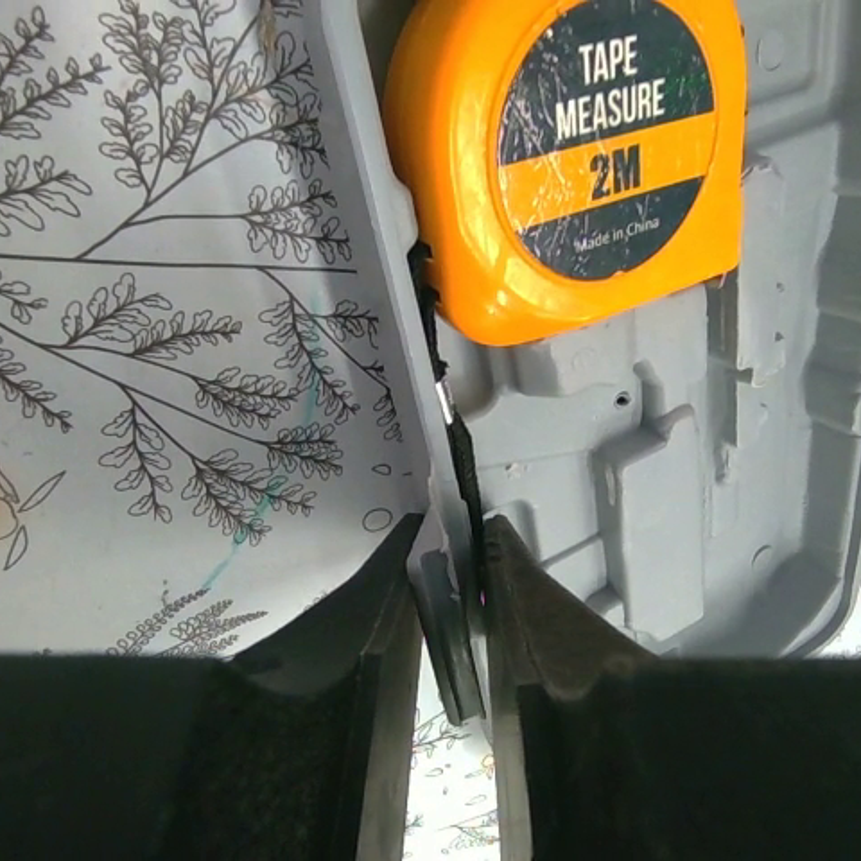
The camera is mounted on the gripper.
Checking alignment with the tape measure near <565, 135>: does the arm go left or right? -> right
